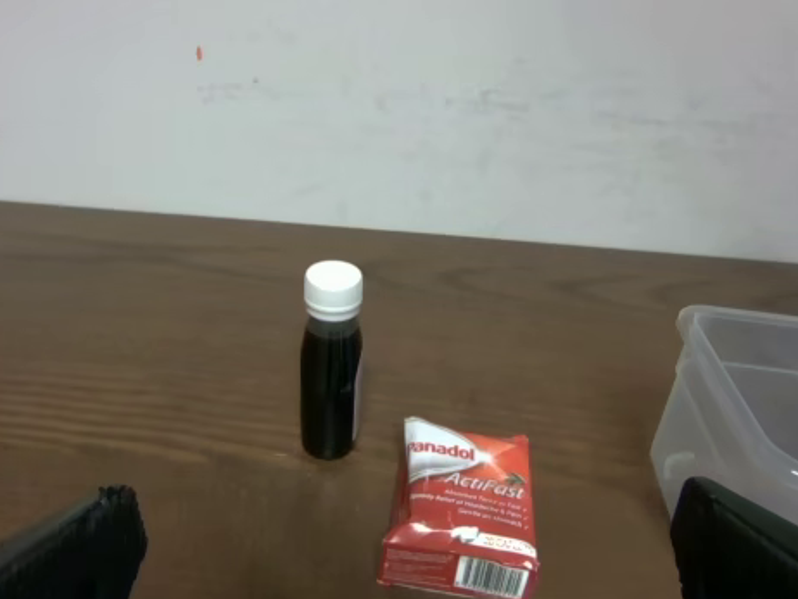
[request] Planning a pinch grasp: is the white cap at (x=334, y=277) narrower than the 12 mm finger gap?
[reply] No.
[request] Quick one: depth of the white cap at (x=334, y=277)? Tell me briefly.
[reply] The distance from the camera to the white cap at (x=334, y=277) is 281 mm.
